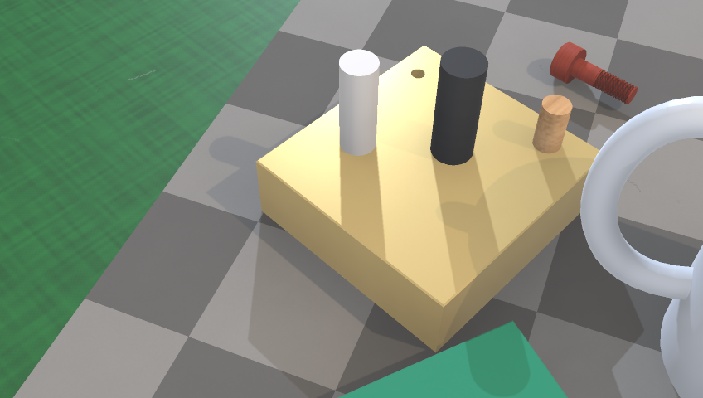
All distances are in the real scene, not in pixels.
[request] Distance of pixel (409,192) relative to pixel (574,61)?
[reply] 11 cm
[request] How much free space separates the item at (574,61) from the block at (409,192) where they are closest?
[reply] 4 cm
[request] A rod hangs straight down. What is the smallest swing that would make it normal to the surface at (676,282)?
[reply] 41°
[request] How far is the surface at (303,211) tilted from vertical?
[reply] 0°
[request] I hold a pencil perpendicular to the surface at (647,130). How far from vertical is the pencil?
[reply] 70°
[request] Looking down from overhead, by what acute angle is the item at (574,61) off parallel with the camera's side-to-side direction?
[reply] 42°
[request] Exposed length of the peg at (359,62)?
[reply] 3 cm
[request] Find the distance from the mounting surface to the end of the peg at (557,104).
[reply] 2 cm
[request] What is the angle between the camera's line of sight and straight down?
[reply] 40°
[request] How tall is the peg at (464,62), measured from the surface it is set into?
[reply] 4 cm
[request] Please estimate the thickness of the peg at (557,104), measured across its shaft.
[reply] 1 cm
